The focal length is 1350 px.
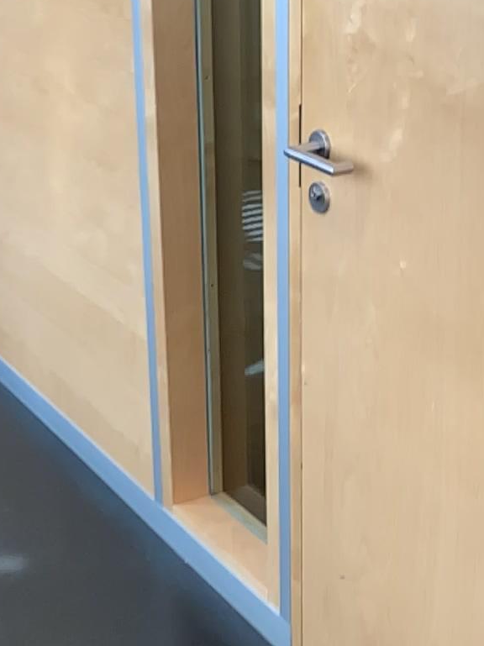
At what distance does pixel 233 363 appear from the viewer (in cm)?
307

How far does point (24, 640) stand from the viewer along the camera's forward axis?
105 inches

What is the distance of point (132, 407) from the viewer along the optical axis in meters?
3.12

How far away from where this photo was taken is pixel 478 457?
199 centimetres

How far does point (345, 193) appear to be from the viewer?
2.15 m

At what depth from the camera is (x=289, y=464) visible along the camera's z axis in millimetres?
2450

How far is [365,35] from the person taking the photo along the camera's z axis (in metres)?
2.02

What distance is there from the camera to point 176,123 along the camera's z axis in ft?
8.95
